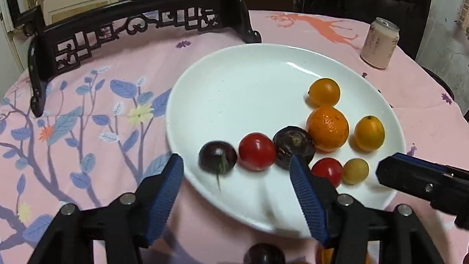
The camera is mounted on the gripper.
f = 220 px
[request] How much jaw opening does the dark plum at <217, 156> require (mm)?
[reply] 30 millimeters
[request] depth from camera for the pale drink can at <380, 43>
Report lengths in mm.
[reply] 330 millimeters
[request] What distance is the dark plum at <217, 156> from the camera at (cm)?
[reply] 16.4 centimeters
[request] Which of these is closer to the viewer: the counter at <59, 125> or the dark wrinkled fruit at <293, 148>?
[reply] the dark wrinkled fruit
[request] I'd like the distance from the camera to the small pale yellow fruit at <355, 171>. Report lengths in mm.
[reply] 163 millimeters
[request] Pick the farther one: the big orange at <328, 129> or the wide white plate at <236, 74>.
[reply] the wide white plate
